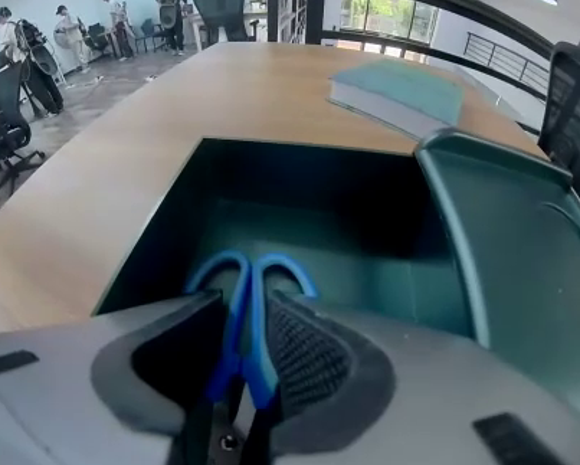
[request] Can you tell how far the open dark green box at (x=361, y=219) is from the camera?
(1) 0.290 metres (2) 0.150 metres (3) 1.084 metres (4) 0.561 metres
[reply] 2
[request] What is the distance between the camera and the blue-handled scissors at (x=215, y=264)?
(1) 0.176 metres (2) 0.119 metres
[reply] 2
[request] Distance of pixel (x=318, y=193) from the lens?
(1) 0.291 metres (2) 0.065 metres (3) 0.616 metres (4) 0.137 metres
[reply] 4
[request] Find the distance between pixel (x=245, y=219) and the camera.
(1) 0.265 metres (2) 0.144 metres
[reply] 2
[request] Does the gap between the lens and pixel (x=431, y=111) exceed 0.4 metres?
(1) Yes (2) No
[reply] 2
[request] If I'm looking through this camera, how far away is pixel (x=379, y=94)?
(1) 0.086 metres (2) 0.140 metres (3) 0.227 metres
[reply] 3
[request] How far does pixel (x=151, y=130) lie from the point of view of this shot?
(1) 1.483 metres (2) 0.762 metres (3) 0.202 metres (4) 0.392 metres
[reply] 3
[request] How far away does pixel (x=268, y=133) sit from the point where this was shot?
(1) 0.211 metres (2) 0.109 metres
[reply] 1
